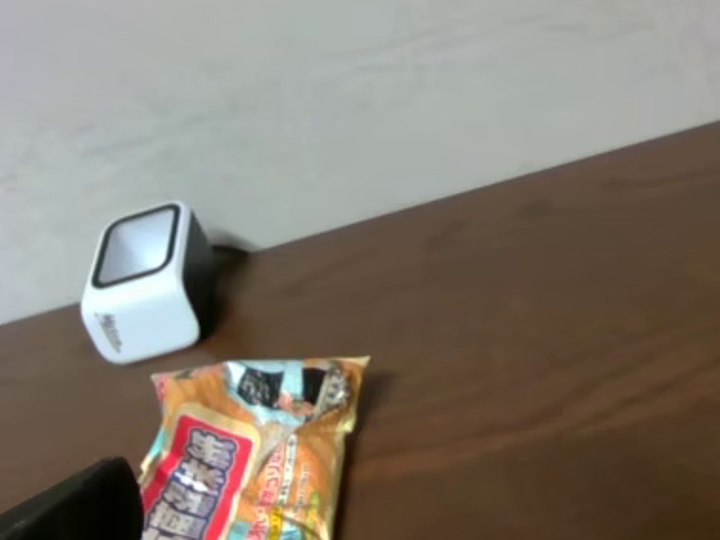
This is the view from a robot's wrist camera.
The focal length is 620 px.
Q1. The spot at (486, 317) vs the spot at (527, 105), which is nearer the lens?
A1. The spot at (486, 317), I think.

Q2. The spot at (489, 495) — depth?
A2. The camera is 285 millimetres from the spot at (489, 495).

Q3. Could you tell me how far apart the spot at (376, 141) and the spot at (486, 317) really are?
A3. I get 238 millimetres.

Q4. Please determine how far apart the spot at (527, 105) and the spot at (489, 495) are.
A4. Estimated: 383 millimetres.

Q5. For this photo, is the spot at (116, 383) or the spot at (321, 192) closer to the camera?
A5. Closer: the spot at (116, 383)

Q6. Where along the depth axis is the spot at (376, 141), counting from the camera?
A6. That's 578 millimetres.

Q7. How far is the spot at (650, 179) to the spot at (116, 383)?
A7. Roughly 463 millimetres.

